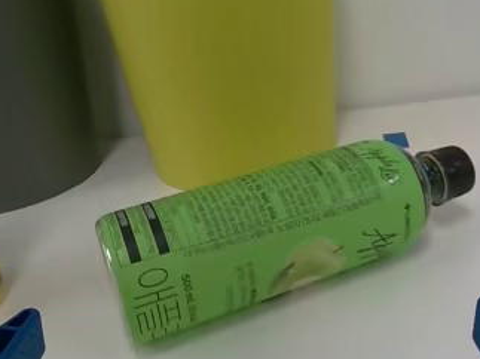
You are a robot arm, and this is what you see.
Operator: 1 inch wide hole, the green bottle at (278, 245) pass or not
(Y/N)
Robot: N
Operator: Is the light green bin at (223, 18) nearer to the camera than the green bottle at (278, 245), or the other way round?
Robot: The green bottle
